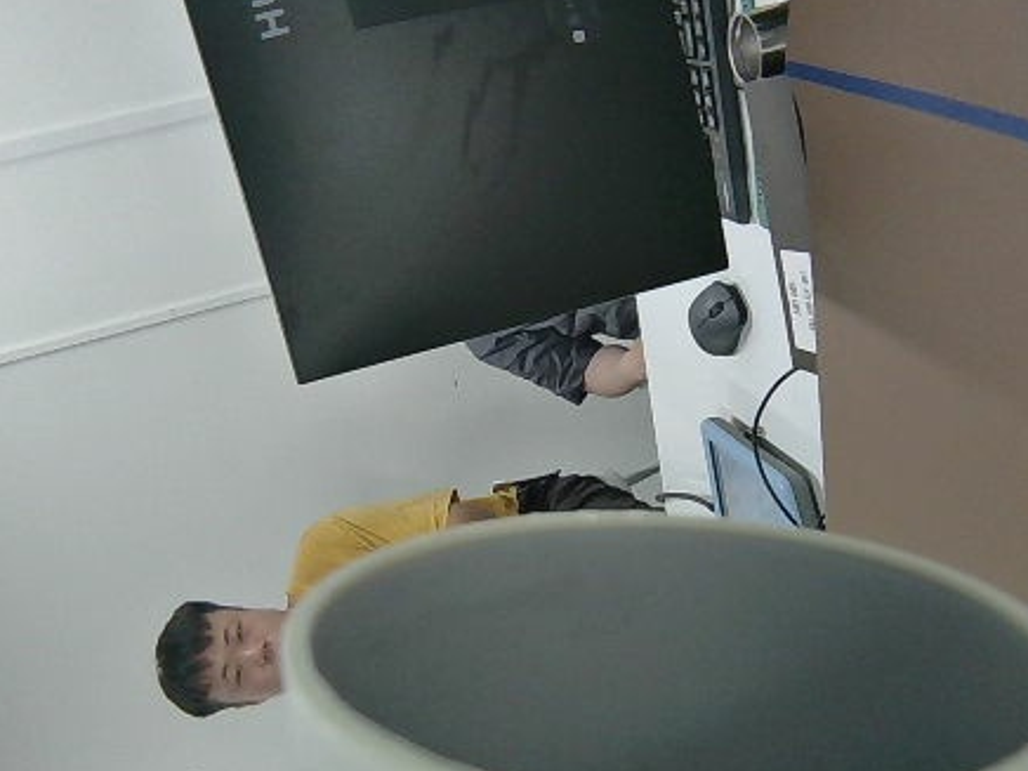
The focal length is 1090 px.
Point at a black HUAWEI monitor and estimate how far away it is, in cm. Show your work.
Position in the image: (446, 81)
Endpoints: (224, 130), (668, 9)
Span in the image = √((668 - 224)² + (130 - 9)²) = 460 px
Actual span ≈ 31.2 cm
Depth = focal length · actual span / span in the image = 1090 · 31.2 / 460 = 73.9 cm
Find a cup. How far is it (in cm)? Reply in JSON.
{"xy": [625, 760], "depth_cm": 15.1}
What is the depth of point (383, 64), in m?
0.70
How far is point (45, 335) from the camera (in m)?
2.46
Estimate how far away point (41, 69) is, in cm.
225.9
